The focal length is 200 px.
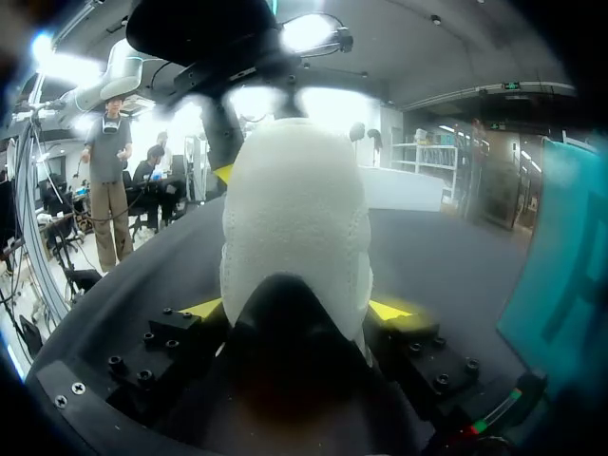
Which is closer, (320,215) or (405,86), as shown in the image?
(320,215)

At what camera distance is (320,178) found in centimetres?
7.4

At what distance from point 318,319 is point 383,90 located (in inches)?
218.14

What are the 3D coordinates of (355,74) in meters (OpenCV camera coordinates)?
(1.413, -3.806, 3.649)

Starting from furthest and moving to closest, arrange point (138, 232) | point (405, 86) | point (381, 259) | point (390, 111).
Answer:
point (390, 111)
point (405, 86)
point (138, 232)
point (381, 259)

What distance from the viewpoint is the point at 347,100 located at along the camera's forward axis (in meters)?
3.961

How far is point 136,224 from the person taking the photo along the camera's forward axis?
202.5cm

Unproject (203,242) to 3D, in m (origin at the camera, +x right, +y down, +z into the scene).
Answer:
(-0.130, 0.017, 0.257)

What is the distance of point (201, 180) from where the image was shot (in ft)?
6.528

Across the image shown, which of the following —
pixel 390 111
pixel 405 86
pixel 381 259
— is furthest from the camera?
pixel 390 111

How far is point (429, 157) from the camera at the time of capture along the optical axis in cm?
307.6

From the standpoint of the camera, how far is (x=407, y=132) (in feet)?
13.600

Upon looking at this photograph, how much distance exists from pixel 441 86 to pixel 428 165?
1752 mm

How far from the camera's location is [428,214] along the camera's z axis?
445 millimetres

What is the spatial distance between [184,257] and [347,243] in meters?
0.209

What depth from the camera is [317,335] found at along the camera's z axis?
63 millimetres

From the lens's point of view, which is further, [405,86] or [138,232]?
[405,86]

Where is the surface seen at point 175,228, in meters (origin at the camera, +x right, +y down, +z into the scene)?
(-0.218, -0.004, 0.310)

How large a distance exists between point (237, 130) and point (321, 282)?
0.107 m

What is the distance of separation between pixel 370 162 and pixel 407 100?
1.924 meters

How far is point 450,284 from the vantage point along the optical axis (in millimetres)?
162

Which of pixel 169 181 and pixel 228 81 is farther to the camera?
pixel 169 181

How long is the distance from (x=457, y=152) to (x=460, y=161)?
0.549 ft
